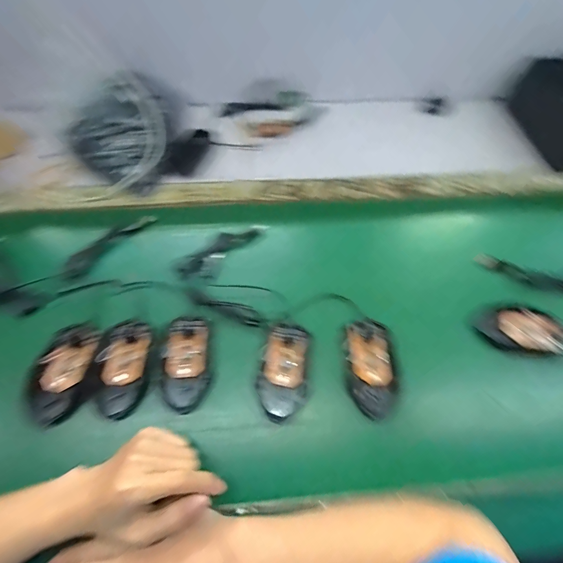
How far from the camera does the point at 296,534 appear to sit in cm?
26.4

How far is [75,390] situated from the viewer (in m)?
0.352

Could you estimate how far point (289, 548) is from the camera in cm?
25.7

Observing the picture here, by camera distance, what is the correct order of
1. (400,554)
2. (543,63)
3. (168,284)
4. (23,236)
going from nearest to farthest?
(400,554) < (168,284) < (23,236) < (543,63)

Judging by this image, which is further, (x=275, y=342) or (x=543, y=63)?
(x=543, y=63)

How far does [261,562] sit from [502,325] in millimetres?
383

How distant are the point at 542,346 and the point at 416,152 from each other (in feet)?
1.504

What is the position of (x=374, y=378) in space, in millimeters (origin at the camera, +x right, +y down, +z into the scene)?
(111, 115, 360)

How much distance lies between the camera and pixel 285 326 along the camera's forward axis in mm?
383

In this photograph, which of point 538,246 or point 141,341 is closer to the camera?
point 141,341

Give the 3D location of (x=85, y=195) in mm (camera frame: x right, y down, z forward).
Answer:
(-326, -143, 505)

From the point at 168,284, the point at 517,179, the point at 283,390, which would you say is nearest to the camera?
the point at 283,390

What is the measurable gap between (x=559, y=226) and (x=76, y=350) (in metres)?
0.736

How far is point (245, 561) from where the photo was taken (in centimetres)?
25.2

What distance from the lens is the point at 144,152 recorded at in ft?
1.583

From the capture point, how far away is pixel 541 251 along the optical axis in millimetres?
496

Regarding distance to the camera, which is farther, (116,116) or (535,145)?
(535,145)

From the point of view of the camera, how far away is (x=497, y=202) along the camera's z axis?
0.521 meters

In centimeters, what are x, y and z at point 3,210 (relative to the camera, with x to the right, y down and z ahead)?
(-45.7, -11.7, 49.9)

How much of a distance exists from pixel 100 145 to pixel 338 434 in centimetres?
62.3

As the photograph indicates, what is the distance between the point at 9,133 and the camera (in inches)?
23.45

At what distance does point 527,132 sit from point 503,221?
270mm

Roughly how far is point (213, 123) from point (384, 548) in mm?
708
